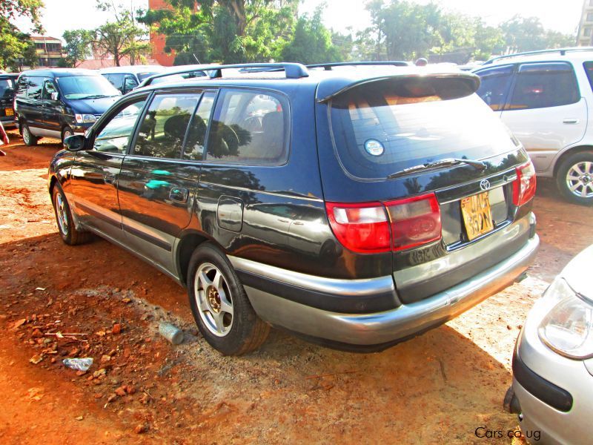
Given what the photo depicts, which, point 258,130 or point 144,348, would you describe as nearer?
point 258,130

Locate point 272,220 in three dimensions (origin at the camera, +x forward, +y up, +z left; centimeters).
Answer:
(250, 1, 13)

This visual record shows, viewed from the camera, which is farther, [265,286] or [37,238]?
[37,238]

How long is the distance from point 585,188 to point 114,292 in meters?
5.88

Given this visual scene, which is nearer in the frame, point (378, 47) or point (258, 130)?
point (258, 130)

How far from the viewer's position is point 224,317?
10.2ft

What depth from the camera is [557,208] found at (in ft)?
20.5

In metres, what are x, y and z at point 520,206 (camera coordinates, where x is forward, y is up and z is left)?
(2.96, 0.10, -1.40)

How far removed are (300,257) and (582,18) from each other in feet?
282

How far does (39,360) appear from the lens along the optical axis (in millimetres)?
3160

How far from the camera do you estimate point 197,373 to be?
118 inches

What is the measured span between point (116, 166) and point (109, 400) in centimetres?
190

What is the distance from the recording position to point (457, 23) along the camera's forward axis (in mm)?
52031

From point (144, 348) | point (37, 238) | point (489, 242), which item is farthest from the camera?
point (37, 238)

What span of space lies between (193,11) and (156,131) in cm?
3279

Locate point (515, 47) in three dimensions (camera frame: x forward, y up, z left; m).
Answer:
(79.69, 29.32, -36.78)

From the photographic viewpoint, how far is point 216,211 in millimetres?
2820

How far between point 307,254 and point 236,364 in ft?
3.69

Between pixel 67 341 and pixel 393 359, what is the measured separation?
7.49 feet

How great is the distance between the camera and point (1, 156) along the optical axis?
1204 centimetres

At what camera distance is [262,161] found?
266cm

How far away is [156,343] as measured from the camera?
3355 mm

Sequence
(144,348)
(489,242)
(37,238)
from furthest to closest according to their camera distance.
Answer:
1. (37,238)
2. (144,348)
3. (489,242)
